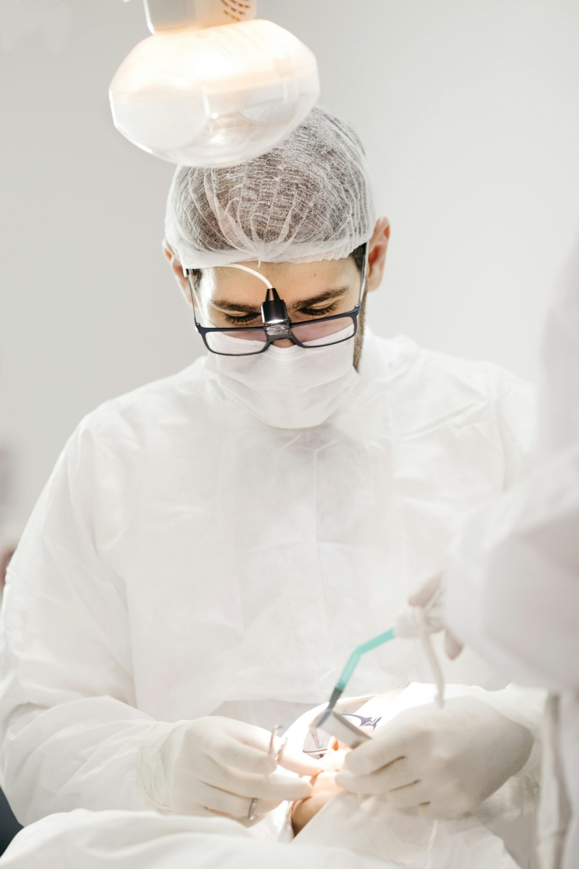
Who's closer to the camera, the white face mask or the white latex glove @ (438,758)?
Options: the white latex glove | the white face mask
the white latex glove
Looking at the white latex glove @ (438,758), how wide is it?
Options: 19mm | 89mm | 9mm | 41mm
89mm
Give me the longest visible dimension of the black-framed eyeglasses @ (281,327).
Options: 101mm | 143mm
143mm
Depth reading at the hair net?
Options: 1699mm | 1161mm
1161mm
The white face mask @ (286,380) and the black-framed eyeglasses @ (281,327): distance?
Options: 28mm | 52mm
52mm
